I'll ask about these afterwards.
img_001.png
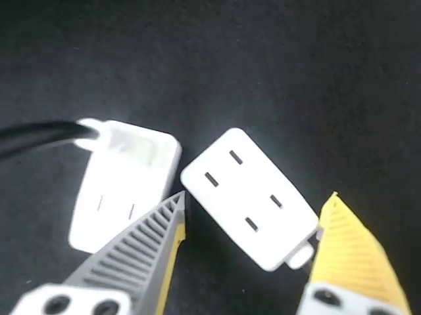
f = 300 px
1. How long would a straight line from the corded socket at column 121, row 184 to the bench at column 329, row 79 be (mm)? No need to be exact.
About 93 millimetres apart.
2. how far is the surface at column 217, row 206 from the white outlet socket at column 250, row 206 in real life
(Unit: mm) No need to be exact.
My estimate is 12 millimetres.
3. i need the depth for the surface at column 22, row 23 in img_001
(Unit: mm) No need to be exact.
Looks like 127 millimetres.
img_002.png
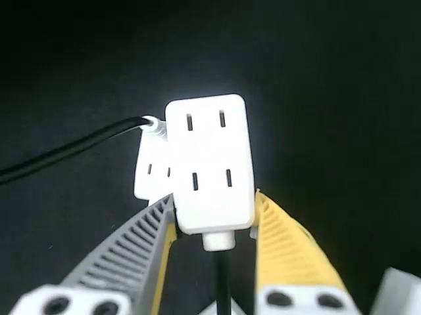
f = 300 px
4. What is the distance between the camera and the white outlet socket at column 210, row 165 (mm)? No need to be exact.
Roughly 114 millimetres.
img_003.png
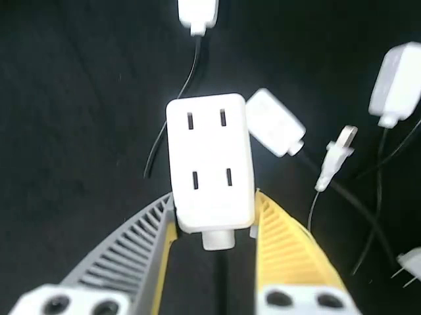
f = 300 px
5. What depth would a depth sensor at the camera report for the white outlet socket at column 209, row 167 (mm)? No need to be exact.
That's 117 millimetres.
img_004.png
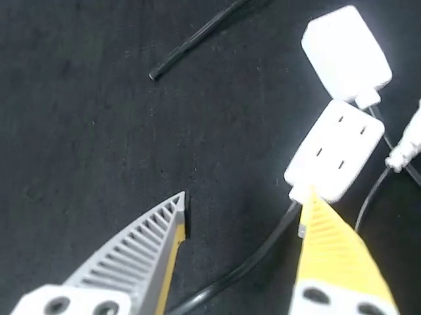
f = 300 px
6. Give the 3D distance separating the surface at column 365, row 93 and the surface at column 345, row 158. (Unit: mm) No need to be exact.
~43 millimetres
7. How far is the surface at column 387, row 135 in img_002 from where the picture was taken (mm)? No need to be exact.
It's about 182 millimetres away.
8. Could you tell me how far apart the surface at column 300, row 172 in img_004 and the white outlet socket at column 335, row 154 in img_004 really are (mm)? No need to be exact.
Somewhere around 20 millimetres.
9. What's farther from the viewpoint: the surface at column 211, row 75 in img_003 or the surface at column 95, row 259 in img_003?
It's the surface at column 211, row 75 in img_003.
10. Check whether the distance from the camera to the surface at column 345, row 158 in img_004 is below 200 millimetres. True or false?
True.
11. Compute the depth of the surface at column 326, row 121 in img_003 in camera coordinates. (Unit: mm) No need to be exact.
Its depth is about 243 millimetres.
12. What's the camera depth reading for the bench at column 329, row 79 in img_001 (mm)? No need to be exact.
Maybe 122 millimetres.
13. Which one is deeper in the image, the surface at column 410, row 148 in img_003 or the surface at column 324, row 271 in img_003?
The surface at column 410, row 148 in img_003 is further.
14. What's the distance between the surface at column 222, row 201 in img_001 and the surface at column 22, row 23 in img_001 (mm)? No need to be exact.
The distance is about 113 millimetres.
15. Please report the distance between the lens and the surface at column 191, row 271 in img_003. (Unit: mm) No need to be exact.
That's 277 millimetres.
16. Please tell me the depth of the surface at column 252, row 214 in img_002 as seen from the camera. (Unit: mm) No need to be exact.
I'd say 113 millimetres.
